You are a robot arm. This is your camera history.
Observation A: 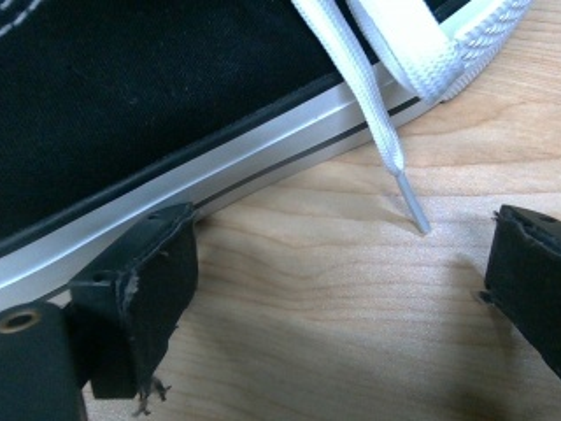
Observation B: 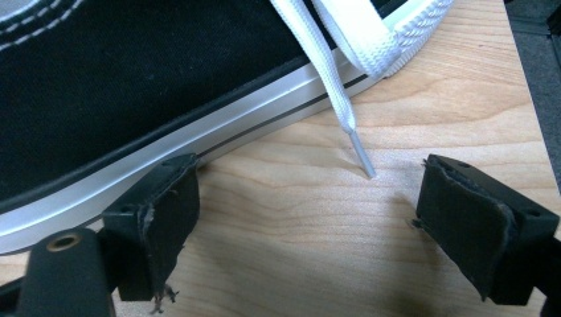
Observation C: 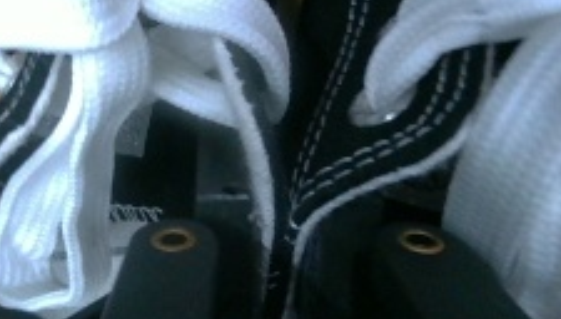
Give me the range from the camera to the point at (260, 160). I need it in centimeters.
approximately 9 centimetres
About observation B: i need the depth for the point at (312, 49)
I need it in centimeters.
approximately 9 centimetres
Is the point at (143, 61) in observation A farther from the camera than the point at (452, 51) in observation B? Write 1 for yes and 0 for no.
0
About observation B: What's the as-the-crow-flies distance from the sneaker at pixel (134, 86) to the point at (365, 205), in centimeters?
approximately 8 centimetres
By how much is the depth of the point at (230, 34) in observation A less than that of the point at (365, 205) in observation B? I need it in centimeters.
2 centimetres
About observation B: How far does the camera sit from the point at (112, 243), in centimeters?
approximately 6 centimetres
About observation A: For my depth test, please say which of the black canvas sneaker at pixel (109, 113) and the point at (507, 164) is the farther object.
the point at (507, 164)
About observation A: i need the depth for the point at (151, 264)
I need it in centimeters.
approximately 7 centimetres
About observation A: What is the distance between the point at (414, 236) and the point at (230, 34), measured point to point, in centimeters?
approximately 7 centimetres
